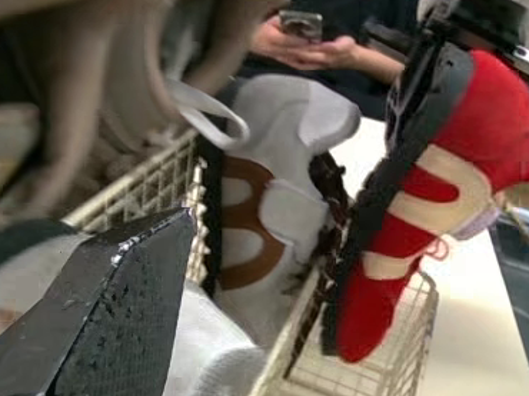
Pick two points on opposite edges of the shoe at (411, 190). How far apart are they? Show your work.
Real size ≈ 12.7 cm
Opposite edges: (319, 287), (519, 78)
Size in pixels = √((519 - 319)² + (287 - 78)²) = 289 px
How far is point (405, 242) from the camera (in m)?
0.239
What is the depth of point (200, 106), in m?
0.218
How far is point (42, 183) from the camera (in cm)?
16.5
